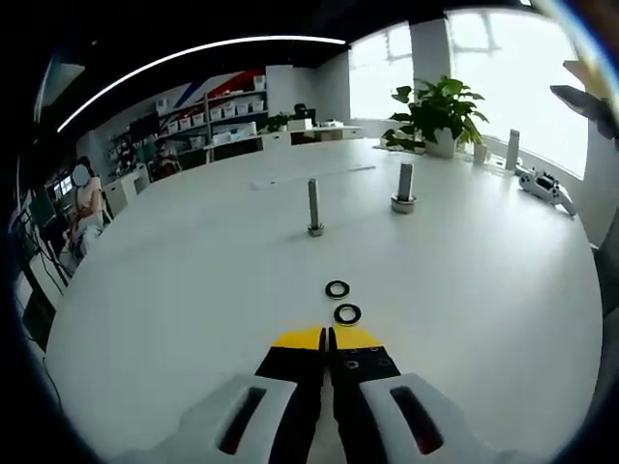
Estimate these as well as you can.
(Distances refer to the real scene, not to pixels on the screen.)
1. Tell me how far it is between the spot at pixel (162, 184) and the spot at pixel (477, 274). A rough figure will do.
Around 91 cm.
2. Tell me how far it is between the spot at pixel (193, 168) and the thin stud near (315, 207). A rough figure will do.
Around 83 cm.
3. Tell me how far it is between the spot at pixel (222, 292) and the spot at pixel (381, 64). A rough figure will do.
Around 424 cm.
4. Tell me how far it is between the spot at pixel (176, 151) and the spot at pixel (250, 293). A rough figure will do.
Around 541 cm.
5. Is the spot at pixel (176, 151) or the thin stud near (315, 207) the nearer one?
The thin stud near (315, 207).
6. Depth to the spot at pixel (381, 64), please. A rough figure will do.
Around 266 cm.
